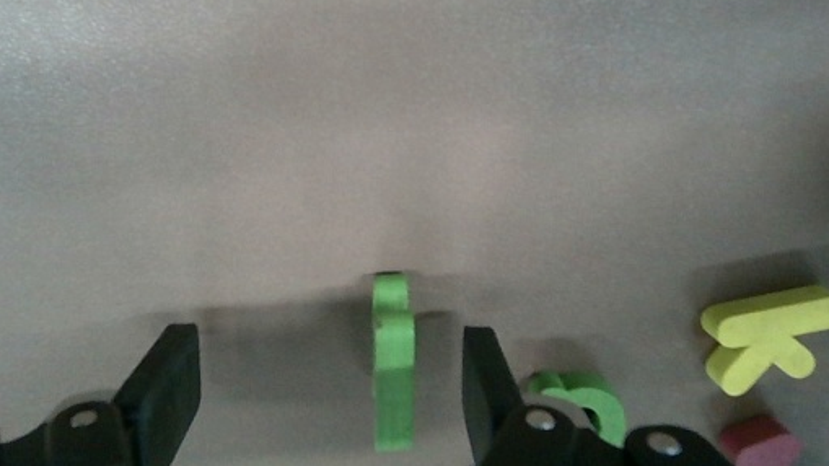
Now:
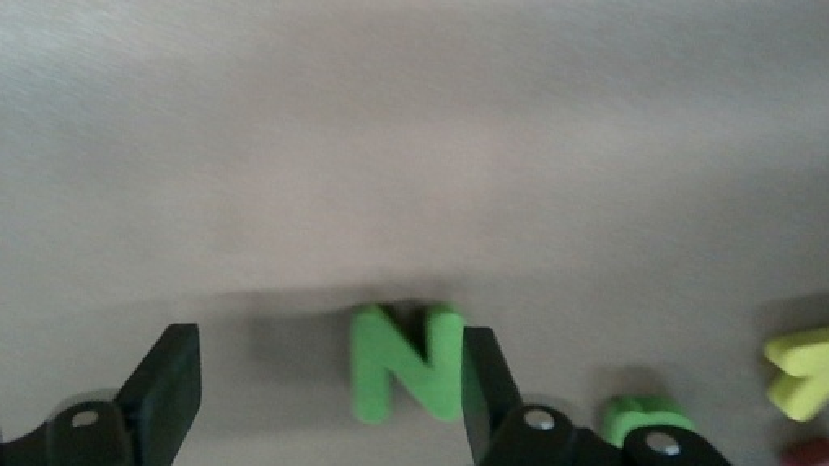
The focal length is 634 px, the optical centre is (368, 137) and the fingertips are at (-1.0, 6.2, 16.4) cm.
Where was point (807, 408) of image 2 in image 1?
[743, 381]
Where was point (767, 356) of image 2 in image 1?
[703, 325]
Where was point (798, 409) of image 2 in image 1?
[734, 383]
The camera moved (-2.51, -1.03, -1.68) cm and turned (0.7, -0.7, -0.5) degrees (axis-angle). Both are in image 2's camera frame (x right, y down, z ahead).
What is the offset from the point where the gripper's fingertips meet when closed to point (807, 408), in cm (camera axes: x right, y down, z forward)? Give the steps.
Same point in image 1: (743, 381)
Lens distortion: small
Without the rotation = (743, 381) rotated by (-0.7, 0.7, 0.5) degrees = (753, 395)
Disparity in x = 753 − 807 = -54 px
Pixels from centre = 753 − 368 = 385 px
Depth = (focal length × move right − pixels from centre × move ahead) ÷ disparity = (634 × (-2.51) − 385 × (-1.68)) ÷ (-54) = (-1591.34 − (-646.8)) ÷ (-54) = -944.54 ÷ (-54) = 17.5 cm
Right of the camera ≈ 12.3 cm
Down from the camera ≈ 7.6 cm
Offset = (right, down, depth) − fingertips = (12.3, 7.6, 17.5) − (-1.0, 6.2, 16.4) = (13.3, 1.4, 1.1) cm
Between the fingers? no
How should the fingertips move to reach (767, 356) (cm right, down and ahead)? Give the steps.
Same point in image 1: (703, 325)
Lens distortion: small
Without the rotation = (703, 325) rotated by (-0.7, 0.7, 0.5) degrees = (713, 338)
Disparity in x = 713 − 767 = -54 px
Pixels from centre = 713 − 368 = 345 px
Depth = (focal length × move right − pixels from centre × move ahead) ÷ disparity = (634 × (-2.51) − 345 × (-1.68)) ÷ (-54) = (-1591.34 − (-579.6)) ÷ (-54) = -1011.74 ÷ (-54) = 18.7 cm
Right of the camera = (x − centre x) × depth ÷ focal length = (767 − 368) × 18.7 ÷ 634 = 11.8 cm
Down from the camera = (y − centre y) × depth ÷ focal length = (356 − 137) × 18.7 ÷ 634 = 6.5 cm
Offset = (right, down, depth) − fingertips = (11.8, 6.5, 18.7) − (-1.0, 6.2, 16.4) = (12.8, 0.3, 2.3) cm
Between the fingers? no
